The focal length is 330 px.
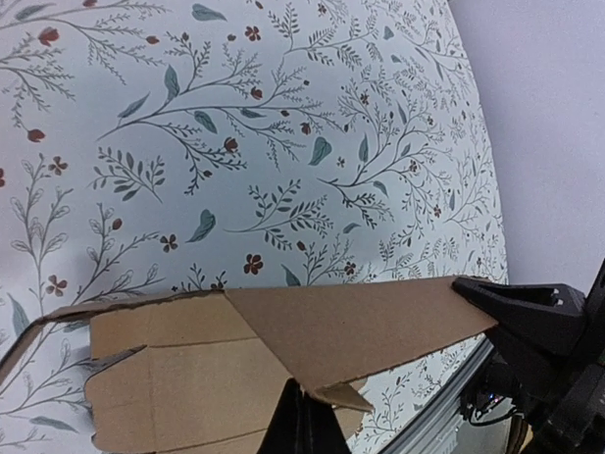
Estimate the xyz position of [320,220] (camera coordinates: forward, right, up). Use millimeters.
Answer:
(299, 16, 6)

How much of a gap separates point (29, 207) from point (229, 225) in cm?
14.4

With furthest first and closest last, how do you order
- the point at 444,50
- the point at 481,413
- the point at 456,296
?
the point at 481,413 > the point at 444,50 > the point at 456,296

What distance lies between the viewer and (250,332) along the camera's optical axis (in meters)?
0.242

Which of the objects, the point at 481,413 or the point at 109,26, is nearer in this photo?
the point at 109,26

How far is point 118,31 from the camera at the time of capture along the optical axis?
0.626ft

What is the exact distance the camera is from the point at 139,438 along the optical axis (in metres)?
0.183

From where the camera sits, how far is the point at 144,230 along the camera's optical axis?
0.207 m

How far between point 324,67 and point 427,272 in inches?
10.75

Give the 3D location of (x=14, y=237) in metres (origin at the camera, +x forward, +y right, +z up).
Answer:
(0.153, -0.177, -0.008)

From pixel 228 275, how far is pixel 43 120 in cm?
17.3

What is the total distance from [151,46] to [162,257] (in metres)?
0.157

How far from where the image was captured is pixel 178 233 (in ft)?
0.727

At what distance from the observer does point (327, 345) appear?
103mm

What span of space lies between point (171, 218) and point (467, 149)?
0.471 m

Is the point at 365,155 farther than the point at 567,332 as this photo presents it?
Yes

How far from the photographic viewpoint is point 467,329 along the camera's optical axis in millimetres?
133

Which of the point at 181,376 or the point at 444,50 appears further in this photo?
the point at 444,50

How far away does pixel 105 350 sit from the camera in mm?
177

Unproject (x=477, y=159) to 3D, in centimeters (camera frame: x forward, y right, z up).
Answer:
(51.9, 30.4, 11.6)

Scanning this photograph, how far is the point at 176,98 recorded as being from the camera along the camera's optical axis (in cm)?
22.1

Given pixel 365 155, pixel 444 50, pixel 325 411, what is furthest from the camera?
pixel 444 50

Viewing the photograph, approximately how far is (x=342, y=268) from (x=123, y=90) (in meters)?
0.241
